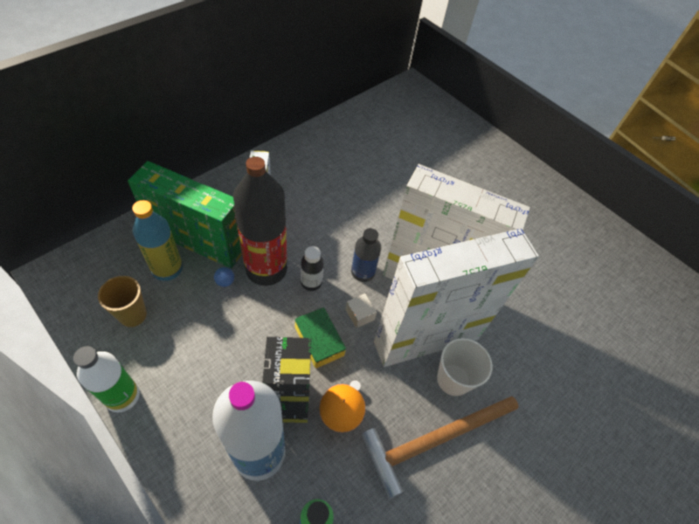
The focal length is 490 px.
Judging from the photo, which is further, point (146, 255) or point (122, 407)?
point (146, 255)

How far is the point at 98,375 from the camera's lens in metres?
0.733

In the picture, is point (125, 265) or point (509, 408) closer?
point (509, 408)

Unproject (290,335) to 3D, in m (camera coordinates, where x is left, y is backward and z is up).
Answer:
(0.115, -0.954, -0.144)

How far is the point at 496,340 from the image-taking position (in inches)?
38.89

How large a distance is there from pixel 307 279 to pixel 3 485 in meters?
0.567

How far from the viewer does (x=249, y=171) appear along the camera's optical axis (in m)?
0.775

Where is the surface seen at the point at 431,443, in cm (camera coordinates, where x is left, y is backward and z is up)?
(-14.1, -84.1, -31.3)

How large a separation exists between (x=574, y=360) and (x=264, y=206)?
0.681m

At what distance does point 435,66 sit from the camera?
1396 mm

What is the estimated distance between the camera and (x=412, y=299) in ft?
2.345

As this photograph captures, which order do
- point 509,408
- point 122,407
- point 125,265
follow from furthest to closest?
1. point 125,265
2. point 509,408
3. point 122,407

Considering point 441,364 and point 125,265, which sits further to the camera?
point 125,265

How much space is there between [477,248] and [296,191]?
21.75 inches

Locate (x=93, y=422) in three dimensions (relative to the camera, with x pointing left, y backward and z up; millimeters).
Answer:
(814, -1547, -509)

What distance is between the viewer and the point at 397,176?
1213 mm

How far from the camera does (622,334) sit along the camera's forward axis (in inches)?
40.16

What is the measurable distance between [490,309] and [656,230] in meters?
0.580

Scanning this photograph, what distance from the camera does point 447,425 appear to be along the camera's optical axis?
0.863 meters

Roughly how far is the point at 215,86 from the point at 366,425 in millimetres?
764

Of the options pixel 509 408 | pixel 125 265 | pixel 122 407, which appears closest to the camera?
pixel 122 407

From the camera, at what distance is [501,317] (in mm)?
1018

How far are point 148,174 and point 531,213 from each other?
0.867 m
